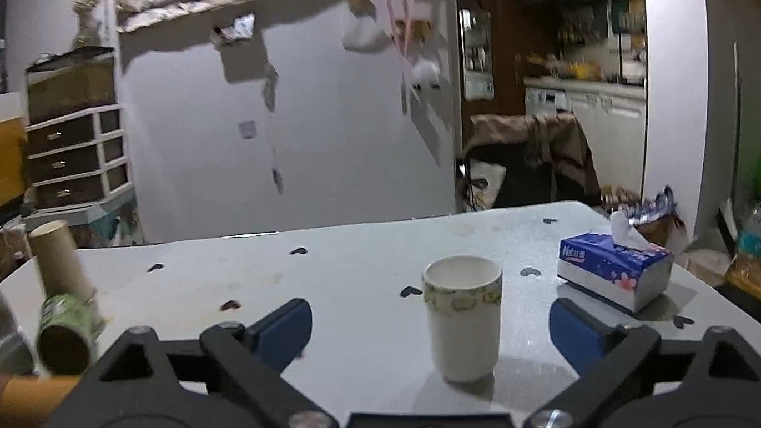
Operator: Guess how far the white cup located at (460, 287) is from the lens. In cm, please.
Robot: 30.9 cm
Operator: Guess how far the tissue box is from the lens. In cm, please.
Robot: 40.8 cm
Operator: How wide is the white cup located at (460, 287), for grasping purposes? In cm, please.
Robot: 5.8 cm
Operator: Could you work out the distance between the white cup located at (460, 287) and the tissue box located at (626, 277)? In cm, please.
Robot: 21.3 cm
